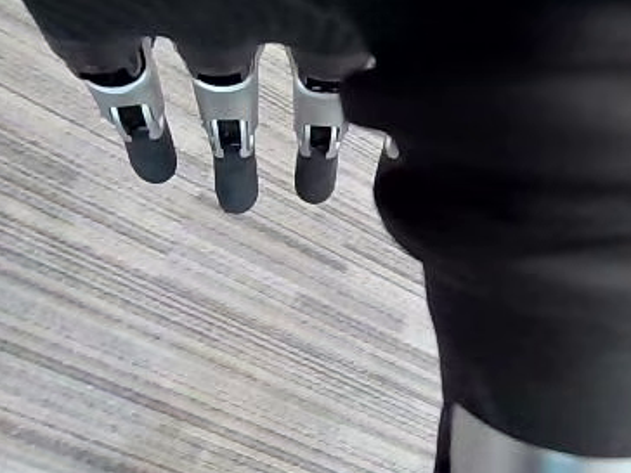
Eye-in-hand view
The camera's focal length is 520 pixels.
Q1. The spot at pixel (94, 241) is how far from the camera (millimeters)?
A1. 564 mm

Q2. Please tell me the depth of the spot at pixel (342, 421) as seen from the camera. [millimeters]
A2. 618 mm

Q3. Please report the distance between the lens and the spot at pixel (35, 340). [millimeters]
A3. 524 mm

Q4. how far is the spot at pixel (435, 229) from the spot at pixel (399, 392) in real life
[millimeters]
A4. 634 mm

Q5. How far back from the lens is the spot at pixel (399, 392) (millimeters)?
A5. 657 mm

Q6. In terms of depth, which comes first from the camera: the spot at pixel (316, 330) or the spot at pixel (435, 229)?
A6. the spot at pixel (435, 229)

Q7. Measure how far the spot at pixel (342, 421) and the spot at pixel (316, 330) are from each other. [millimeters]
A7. 114 mm

